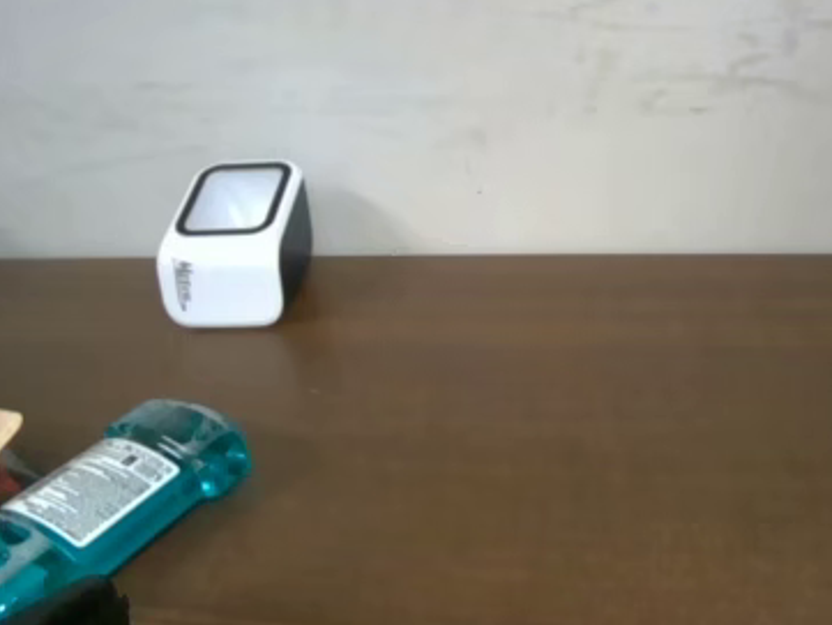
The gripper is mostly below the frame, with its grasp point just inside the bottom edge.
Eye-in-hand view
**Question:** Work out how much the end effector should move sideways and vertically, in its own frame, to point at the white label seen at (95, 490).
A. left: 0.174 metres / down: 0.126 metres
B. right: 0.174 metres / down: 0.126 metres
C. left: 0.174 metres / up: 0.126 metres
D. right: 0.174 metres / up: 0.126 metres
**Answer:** A

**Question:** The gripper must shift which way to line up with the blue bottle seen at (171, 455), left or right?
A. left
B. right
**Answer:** A

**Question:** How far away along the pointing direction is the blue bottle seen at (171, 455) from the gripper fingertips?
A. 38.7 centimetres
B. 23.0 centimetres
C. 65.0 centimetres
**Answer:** B

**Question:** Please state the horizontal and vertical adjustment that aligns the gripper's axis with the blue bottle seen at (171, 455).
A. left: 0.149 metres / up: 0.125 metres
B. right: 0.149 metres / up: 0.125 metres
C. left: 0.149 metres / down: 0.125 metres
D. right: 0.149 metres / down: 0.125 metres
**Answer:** C

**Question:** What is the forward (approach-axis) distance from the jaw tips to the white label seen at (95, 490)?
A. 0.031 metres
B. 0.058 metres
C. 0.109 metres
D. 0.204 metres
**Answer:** D

